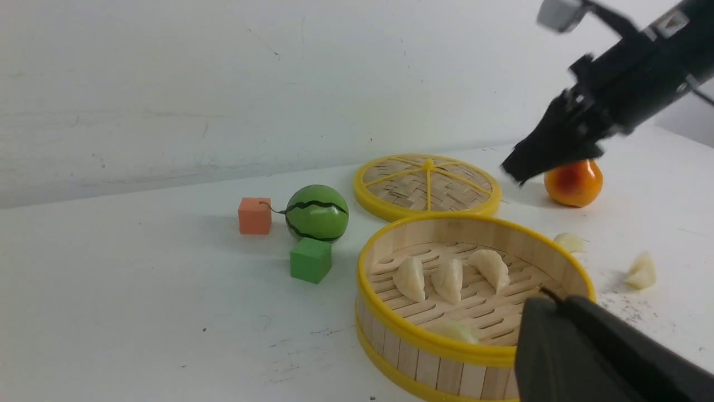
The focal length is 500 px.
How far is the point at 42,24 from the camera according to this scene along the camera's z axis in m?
0.57

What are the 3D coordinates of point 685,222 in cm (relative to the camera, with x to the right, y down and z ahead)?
(45.8, 2.2, 71.3)

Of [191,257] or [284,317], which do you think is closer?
[284,317]

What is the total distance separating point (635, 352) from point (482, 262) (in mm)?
439

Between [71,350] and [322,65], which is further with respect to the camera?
[322,65]

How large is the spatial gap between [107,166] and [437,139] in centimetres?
51.3

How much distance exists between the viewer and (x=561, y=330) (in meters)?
0.10

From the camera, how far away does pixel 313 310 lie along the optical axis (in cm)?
50.8

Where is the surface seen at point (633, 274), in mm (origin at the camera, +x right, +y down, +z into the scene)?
(316, 78, 586)

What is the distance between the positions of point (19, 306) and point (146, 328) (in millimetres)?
135

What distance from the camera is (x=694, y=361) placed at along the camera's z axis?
47.2 cm

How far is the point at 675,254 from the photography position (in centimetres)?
63.7

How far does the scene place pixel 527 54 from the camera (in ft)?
2.78

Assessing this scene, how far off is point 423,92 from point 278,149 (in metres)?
0.25

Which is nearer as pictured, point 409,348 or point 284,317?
point 409,348

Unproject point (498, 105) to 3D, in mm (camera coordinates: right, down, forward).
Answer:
(242, -178, 882)

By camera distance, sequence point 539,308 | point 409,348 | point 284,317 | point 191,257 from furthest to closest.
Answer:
point 191,257 > point 284,317 > point 409,348 > point 539,308

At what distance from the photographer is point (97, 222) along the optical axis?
63.5cm

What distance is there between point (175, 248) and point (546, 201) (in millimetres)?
518

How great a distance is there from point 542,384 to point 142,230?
1.986 feet

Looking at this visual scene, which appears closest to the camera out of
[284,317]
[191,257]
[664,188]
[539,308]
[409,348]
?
[539,308]

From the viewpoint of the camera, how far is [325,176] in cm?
78.4

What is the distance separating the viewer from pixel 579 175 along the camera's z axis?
2.294 feet
